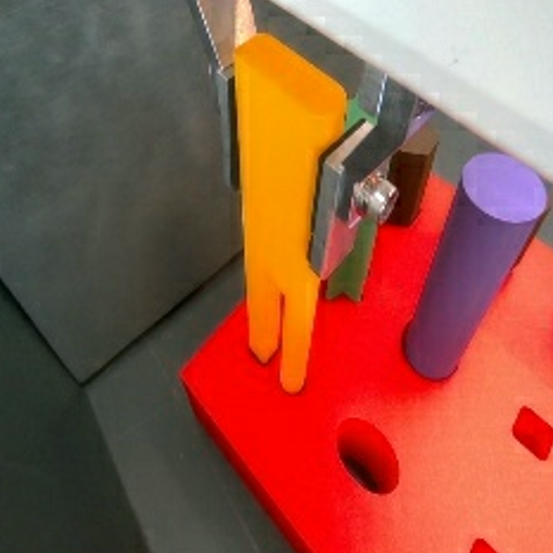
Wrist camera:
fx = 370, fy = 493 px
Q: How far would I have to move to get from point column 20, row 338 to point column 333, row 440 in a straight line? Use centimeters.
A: 21.2 cm.
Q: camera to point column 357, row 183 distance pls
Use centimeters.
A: 11.0 cm.
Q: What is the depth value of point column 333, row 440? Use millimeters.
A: 210 mm.
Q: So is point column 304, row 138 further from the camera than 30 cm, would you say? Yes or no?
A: No.
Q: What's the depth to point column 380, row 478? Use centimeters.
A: 22.9 cm.
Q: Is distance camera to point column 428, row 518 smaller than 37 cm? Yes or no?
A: Yes.
